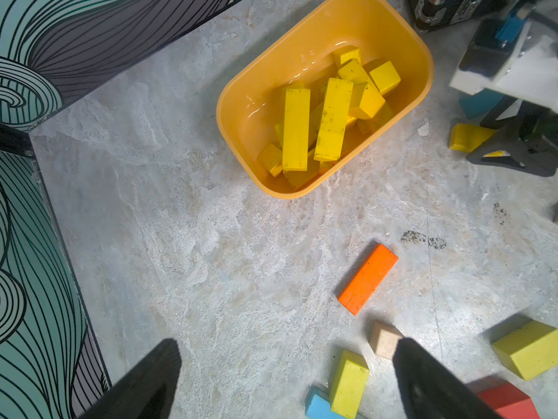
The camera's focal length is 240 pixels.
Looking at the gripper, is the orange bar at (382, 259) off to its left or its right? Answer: Right
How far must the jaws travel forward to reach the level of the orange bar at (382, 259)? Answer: 7.0 inches
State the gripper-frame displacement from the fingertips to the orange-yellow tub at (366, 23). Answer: 4.1 inches right; 6.1 inches up; 12.4 inches forward
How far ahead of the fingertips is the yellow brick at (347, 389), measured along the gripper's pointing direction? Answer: 3.7 inches
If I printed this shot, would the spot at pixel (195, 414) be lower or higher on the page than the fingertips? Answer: Lower
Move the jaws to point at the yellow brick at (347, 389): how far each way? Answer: 2.8 inches right; 8.2 inches down
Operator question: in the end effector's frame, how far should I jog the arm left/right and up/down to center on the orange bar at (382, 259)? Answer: 4.8 inches right; 3.8 inches down
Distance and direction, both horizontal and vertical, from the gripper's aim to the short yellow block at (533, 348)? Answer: 10.7 inches right; 6.0 inches down
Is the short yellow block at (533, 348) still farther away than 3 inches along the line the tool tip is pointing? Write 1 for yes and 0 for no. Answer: 1
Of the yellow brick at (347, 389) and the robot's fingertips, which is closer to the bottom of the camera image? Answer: The yellow brick at (347, 389)
